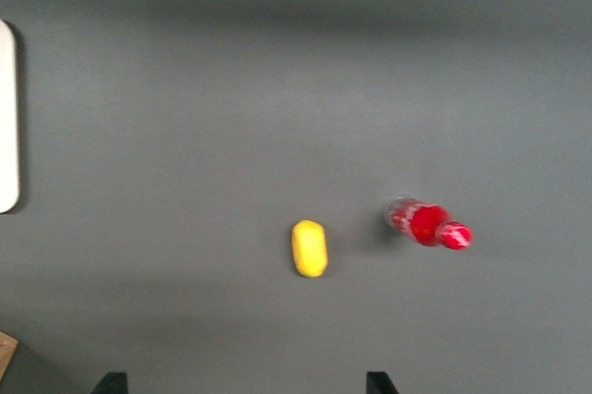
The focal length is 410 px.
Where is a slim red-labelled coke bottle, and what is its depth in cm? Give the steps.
Pixel: (424, 222)
Endpoints: (418, 242), (439, 206)
Size in pixels = sqrt((439 - 418)^2 + (242 - 206)^2) = 42 px
Physical size ≈ 4.8 cm
Distance from the camera = focal length * physical size / size in pixels = 410 * 4.8 / 42 = 46.9 cm
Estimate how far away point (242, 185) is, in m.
0.582
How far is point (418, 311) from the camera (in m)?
0.619
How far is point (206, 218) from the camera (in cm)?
59.1
